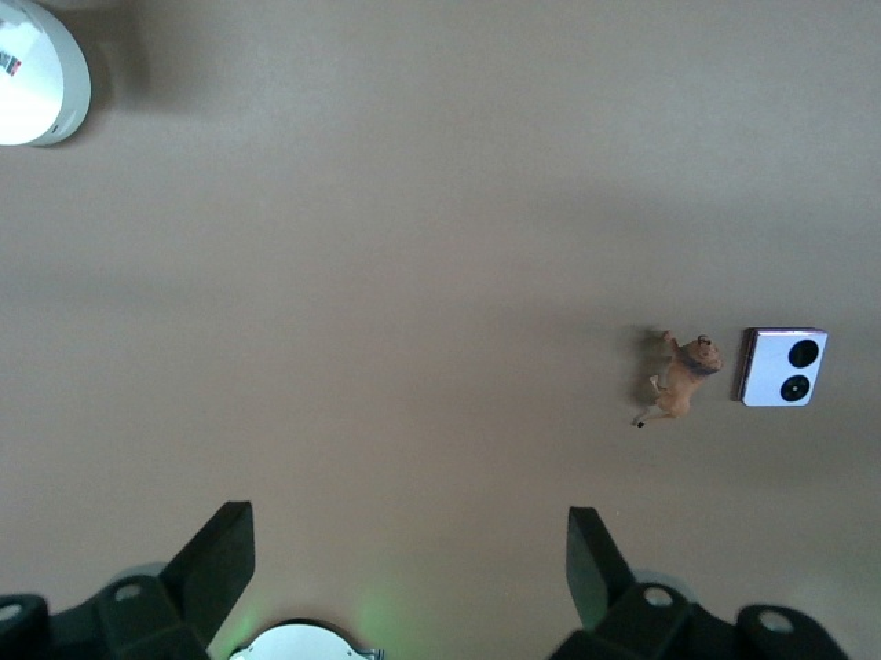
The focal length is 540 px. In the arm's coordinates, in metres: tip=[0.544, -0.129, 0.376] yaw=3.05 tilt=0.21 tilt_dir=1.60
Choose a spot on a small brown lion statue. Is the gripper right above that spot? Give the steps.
Small brown lion statue: pixel (695, 360)
Going straight down, the gripper lands at: (423, 287)
Error right in the image: about 0.250 m
Error up in the image: about -0.061 m
Image right, in the arm's axes = (cos(yaw), sin(yaw)) = (cos(3.05), sin(3.05)) = (-0.996, 0.091)
Image up, in the arm's axes = (-sin(yaw), cos(yaw)) = (-0.091, -0.996)
Move = error right * image right + error up * image up = 0.250 * (-0.996, 0.091) + (-0.061) * (-0.091, -0.996) = (-0.243, 0.084) m
Target = tip + move = (0.544, -0.129) + (-0.243, 0.084) = (0.301, -0.045) m
Length of the move = sqrt((-0.243)^2 + 0.084^2) = 0.257 m
Lined up (within 0.02 m)? 0.257 >= 0.02, so no
